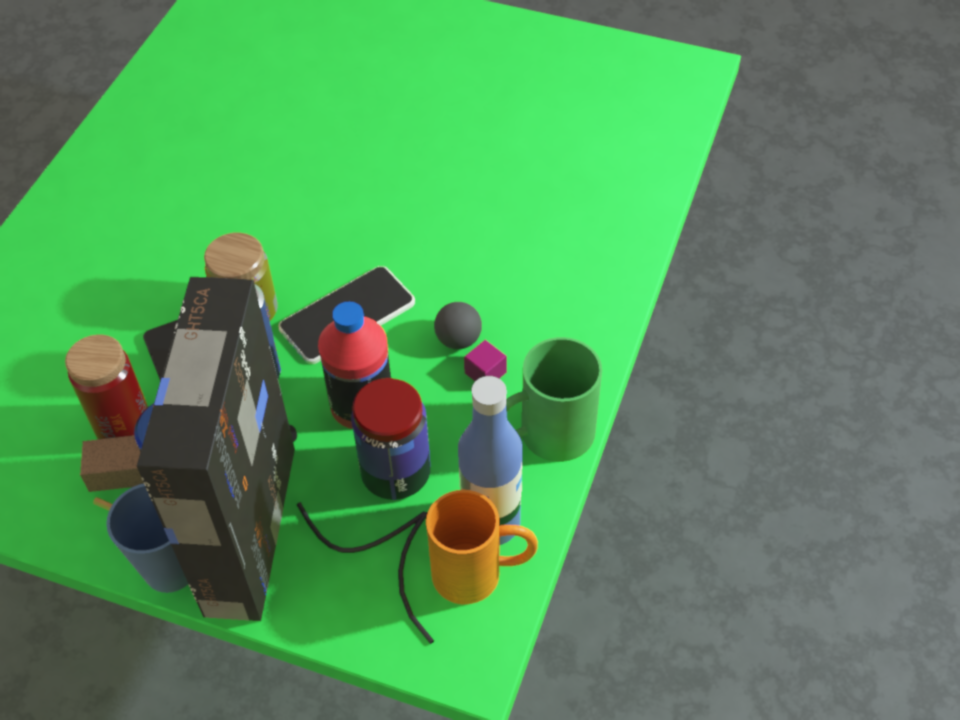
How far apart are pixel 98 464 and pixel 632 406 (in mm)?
1101

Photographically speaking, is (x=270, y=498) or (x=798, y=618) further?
(x=798, y=618)

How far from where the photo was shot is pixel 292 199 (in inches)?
61.61

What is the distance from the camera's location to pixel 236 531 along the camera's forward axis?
111.2cm

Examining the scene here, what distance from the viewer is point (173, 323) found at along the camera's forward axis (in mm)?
1441

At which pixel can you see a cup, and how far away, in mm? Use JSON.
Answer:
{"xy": [144, 533], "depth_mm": 1246}

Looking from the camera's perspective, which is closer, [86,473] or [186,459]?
[186,459]

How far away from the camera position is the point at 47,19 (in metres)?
2.83

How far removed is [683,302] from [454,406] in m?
1.03

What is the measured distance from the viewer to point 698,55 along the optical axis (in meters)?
1.71

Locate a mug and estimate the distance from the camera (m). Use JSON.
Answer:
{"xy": [557, 418], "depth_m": 1.268}

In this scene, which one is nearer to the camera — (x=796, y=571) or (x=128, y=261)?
(x=128, y=261)

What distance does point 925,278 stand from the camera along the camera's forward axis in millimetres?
2345

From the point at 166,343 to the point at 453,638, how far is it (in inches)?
18.93

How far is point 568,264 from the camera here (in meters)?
1.50

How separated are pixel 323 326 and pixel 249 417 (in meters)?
0.31

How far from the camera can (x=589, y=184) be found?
157.3 centimetres

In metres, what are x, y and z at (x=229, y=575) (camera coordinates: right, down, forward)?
(-0.228, 0.196, 1.154)

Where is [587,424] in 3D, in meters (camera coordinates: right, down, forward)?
(0.110, 0.066, 1.295)
